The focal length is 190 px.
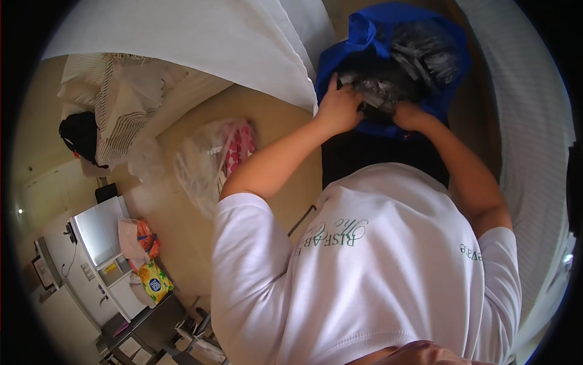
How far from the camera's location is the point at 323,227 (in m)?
0.209

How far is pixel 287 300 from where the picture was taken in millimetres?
163

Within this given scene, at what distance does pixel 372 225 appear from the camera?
18.4 centimetres

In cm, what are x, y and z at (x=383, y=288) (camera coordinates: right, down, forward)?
(8.6, 9.8, 15.1)

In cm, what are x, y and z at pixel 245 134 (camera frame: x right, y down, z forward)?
(-20.8, -22.8, 72.3)

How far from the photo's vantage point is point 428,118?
0.281m

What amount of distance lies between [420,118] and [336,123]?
174 millimetres

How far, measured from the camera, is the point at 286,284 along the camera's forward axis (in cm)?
18.0

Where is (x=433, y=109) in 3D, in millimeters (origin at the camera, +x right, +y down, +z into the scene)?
(278, -163, 278)

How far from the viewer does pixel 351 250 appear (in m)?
0.178

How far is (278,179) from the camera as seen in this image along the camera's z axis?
13.03 inches

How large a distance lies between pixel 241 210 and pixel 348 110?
0.282 metres

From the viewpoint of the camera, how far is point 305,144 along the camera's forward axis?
33.2cm

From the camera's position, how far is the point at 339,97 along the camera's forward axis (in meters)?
0.347
